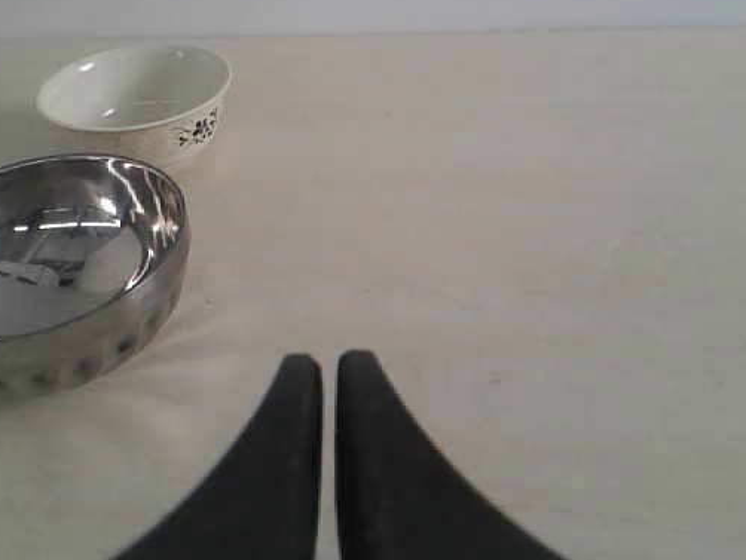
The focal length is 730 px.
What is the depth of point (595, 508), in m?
0.284
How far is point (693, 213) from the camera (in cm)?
43.3
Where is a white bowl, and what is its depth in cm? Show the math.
Pixel: (134, 101)
Edges: (49, 79), (222, 117)
Span in pixels = √((222 − 49)² + (117 − 79)²) = 177 px
Actual span ≈ 12.7 cm
Depth = focal length × actual span ÷ span in pixels = 730 × 12.7 ÷ 177 = 52.4 cm
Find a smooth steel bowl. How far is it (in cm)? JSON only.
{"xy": [34, 275], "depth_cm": 36.4}
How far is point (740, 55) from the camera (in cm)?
59.9
